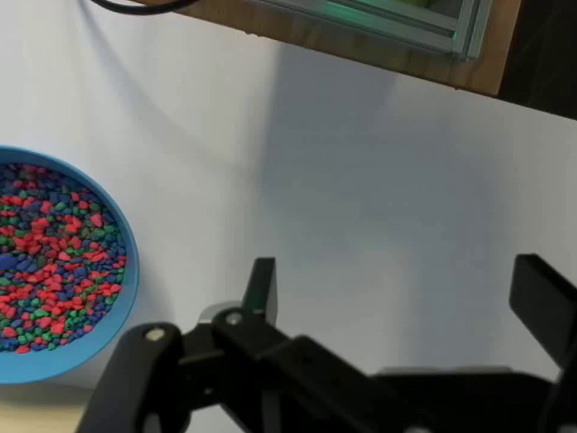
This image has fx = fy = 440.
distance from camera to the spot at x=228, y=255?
Approximately 41.9 centimeters
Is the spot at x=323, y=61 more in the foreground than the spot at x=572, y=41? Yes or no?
Yes
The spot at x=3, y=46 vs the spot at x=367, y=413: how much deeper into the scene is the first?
Approximately 29.0 centimeters
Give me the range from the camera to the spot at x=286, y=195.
Approximately 41.7 centimeters
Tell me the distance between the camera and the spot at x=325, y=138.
Approximately 41.3 centimeters
